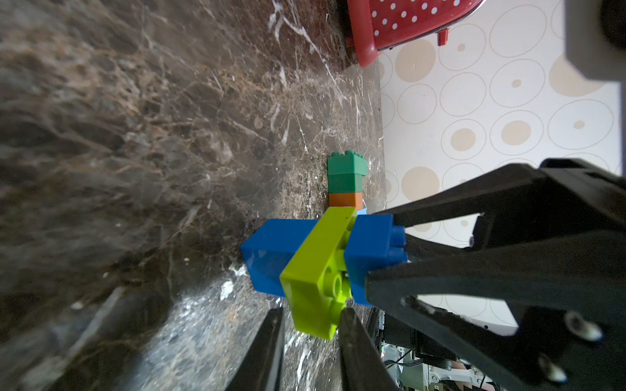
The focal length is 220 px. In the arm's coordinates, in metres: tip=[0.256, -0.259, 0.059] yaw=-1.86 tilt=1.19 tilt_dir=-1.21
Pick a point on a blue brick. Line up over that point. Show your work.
Blue brick: pixel (377, 240)
Where the gripper would land: (310, 319)
Error right in the picture ~ 0.017 m
Error up in the picture ~ 0.031 m
Picture right, in the arm's axes = (cos(yaw), sin(yaw)) = (cos(-1.86), sin(-1.86)) = (-0.285, -0.958)
Picture up, in the arm's axes = (-sin(yaw), cos(yaw)) = (0.958, -0.285)
Move = error right * picture right + error up * picture up = 0.017 * (-0.285, -0.958) + 0.031 * (0.958, -0.285) = (0.025, -0.025) m
New position = tip + move = (0.256, -0.259) + (0.025, -0.025) = (0.281, -0.284) m
Length of the move = sqrt(0.025**2 + (-0.025)**2) = 0.035 m
Lined up to begin with (within 0.02 m)? 0.035 >= 0.02, so no
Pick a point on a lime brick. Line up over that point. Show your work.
Lime brick: pixel (314, 280)
Where the gripper would land: (310, 319)
Error right in the picture ~ -0.007 m
Error up in the picture ~ 0.018 m
Picture right, in the arm's axes = (cos(yaw), sin(yaw)) = (cos(-1.86), sin(-1.86)) = (-0.285, -0.958)
Picture up, in the arm's axes = (-sin(yaw), cos(yaw)) = (0.958, -0.285)
Move = error right * picture right + error up * picture up = -0.007 * (-0.285, -0.958) + 0.018 * (0.958, -0.285) = (0.019, 0.002) m
New position = tip + move = (0.256, -0.259) + (0.019, 0.002) = (0.275, -0.257) m
Length of the move = sqrt(0.019**2 + 0.002**2) = 0.019 m
Lined up to begin with (within 0.02 m)? 0.019 < 0.02, so yes
